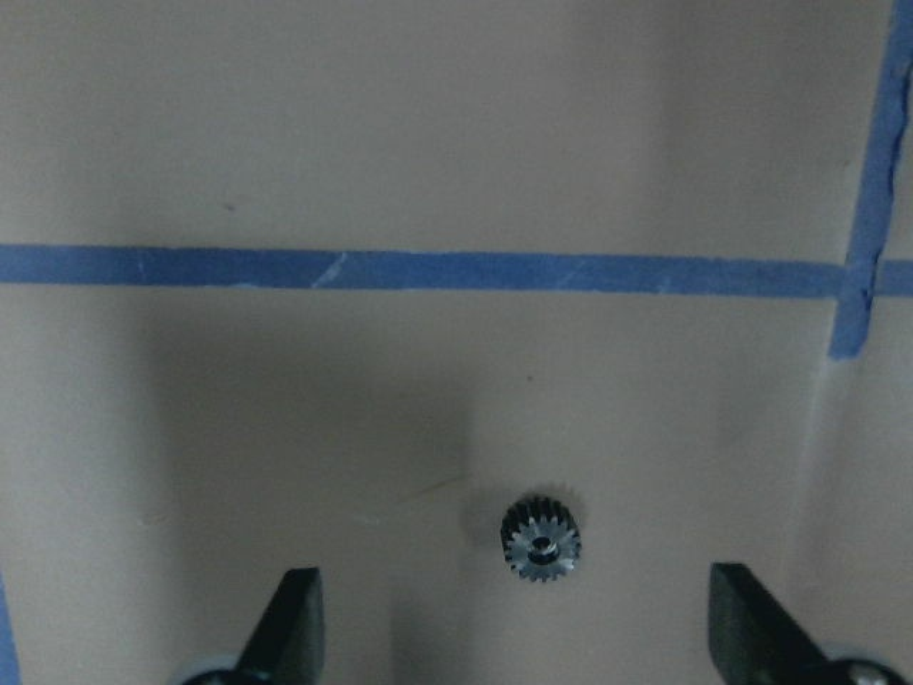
<question>Sideways move to line up with the gear at (539, 535), please.</question>
<answer>Around 0.9 cm right.</answer>
<question>Measured only along the gripper's pointing direction, how far away from the fingertips is the gear at (539, 535)?</question>
<answer>That'd be 2.4 cm.</answer>
